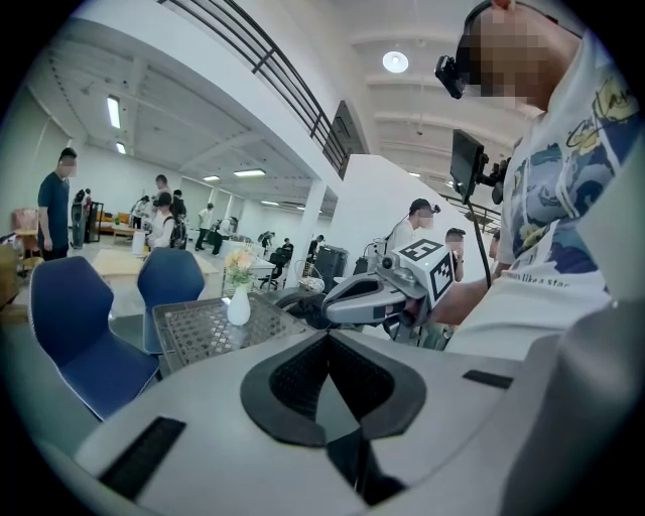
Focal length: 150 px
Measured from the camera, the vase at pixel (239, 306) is 2 ft away.
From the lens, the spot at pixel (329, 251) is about 10 ft away.
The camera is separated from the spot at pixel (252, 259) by 2 ft.
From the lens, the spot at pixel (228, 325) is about 2 ft away.
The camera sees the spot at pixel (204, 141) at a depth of 8 ft.
